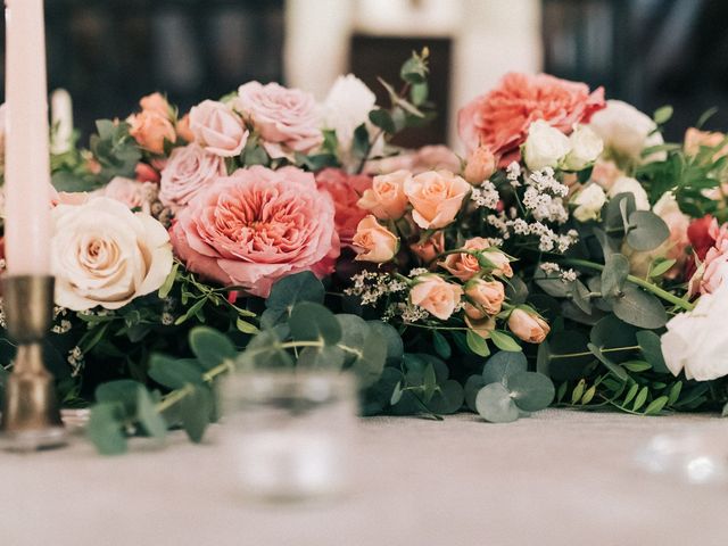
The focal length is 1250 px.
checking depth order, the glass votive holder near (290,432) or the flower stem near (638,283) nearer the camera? The glass votive holder
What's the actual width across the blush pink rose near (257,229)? Around 9.8 centimeters
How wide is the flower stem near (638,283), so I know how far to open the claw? Around 0.4 centimeters
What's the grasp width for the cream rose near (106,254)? Around 6.9 centimeters
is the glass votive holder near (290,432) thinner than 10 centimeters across Yep
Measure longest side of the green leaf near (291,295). Around 4.0 centimeters
